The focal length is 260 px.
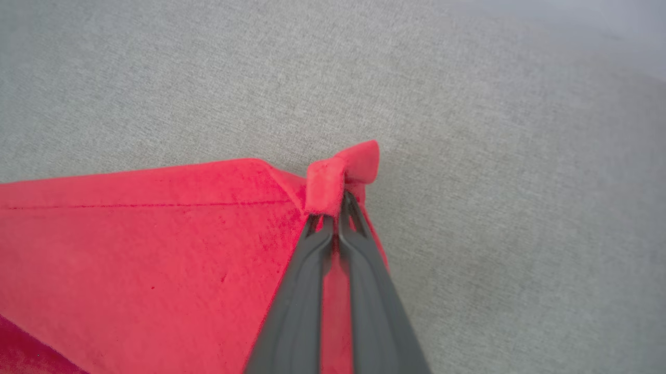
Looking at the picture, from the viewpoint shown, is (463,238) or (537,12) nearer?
(463,238)

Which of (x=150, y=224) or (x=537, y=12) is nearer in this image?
(x=150, y=224)

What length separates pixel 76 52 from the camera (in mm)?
213

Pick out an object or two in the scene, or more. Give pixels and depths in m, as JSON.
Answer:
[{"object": "garment", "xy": [156, 250], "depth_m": 0.181}]

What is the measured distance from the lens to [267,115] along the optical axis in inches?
7.80

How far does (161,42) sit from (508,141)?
0.29 meters

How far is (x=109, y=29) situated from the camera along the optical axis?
216 mm

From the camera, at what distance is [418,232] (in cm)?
18.2

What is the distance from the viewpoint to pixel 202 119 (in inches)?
7.84

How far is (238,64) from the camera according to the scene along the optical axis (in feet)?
0.68

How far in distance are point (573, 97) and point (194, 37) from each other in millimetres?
319

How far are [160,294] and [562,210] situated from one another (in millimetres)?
296

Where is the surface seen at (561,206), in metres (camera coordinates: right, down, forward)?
(0.171, 0.016, 0.184)

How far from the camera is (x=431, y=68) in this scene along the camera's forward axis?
20.5 centimetres

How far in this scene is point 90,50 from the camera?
0.699ft

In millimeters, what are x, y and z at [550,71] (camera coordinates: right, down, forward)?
(183, -96, 207)

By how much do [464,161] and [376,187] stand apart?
0.228ft
